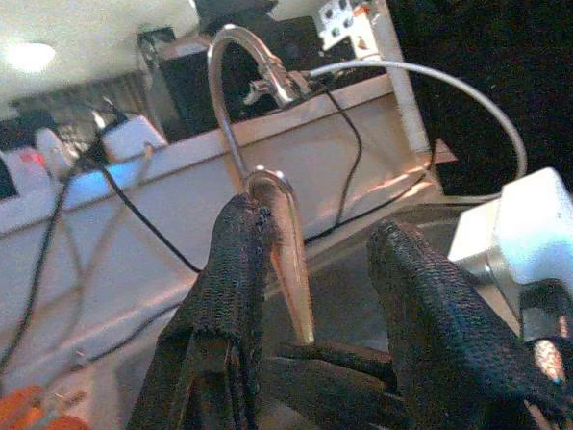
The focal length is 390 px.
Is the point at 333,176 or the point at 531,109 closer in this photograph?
the point at 531,109

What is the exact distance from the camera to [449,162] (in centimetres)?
62.2

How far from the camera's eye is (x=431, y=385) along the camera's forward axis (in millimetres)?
65

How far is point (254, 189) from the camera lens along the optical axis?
119 millimetres

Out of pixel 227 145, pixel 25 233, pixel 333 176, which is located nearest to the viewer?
pixel 25 233

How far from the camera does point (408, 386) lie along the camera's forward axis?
0.07m

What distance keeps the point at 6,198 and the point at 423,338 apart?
0.58m

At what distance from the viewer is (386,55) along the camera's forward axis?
2.147ft

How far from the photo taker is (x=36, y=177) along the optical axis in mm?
510

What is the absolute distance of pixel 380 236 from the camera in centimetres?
9.5

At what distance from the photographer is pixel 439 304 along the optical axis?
66 millimetres

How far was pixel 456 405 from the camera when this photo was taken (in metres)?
0.06

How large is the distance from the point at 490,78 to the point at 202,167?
16.64 inches

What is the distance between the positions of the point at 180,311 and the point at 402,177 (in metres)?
0.76

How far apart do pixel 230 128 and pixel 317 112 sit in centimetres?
18.0

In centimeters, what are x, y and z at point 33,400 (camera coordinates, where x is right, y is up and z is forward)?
(-22.1, -16.2, 33.4)

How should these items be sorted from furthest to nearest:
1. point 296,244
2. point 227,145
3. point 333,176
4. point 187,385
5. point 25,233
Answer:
point 333,176, point 227,145, point 25,233, point 296,244, point 187,385

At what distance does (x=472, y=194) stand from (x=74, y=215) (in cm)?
57.9

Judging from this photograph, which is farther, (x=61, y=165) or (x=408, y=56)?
(x=408, y=56)

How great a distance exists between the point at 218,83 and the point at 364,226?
331mm

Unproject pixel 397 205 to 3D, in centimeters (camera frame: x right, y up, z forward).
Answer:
(20.5, 1.7, 71.6)

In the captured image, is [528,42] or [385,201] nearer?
[528,42]

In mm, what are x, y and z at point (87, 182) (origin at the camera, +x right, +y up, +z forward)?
(-253, 41, 492)
